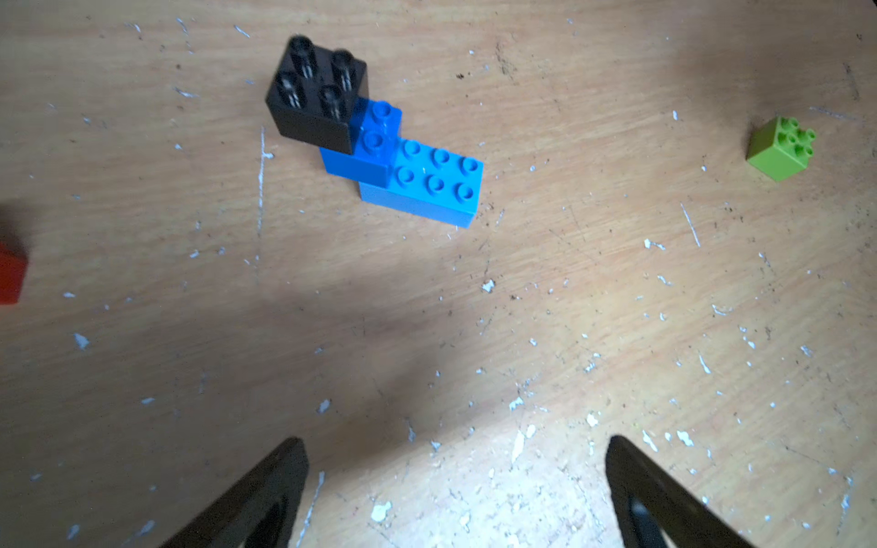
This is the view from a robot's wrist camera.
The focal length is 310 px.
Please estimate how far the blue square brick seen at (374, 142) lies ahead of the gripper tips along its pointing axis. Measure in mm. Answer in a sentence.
Ignoring sideways offset, the blue square brick seen at (374, 142) is ahead of the fingertips along the approach axis by 86 millimetres.
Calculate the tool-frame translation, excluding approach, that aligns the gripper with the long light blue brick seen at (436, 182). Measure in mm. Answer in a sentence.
To line the gripper up with the long light blue brick seen at (436, 182) in its own frame, it should move 6 millimetres to the left and 57 millimetres up.
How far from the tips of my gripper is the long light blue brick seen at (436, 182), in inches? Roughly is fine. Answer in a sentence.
The separation between the fingertips and the long light blue brick seen at (436, 182) measures 5 inches.
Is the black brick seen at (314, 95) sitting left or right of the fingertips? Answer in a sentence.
The side of the gripper that the black brick seen at (314, 95) is on is the left.
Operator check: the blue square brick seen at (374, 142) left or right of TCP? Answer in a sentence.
Relative to my fingers, the blue square brick seen at (374, 142) is on my left.
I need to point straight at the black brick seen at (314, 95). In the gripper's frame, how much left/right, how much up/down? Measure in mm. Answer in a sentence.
The sideways and vertical offset from the gripper's axis to the black brick seen at (314, 95) is 52 millimetres to the left and 93 millimetres up.
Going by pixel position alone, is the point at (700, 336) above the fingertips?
Yes.
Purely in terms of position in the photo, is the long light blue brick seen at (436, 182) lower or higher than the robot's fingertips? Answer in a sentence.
In the photo, the long light blue brick seen at (436, 182) appears higher than the robot's fingertips.
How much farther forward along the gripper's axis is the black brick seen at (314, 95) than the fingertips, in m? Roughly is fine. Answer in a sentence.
The black brick seen at (314, 95) lies ahead of the gripper tips, along the gripper axis, by 0.07 metres.
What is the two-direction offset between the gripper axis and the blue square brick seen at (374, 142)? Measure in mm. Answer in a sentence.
To line the gripper up with the blue square brick seen at (374, 142) in its own frame, it should move 33 millimetres to the left and 76 millimetres up.
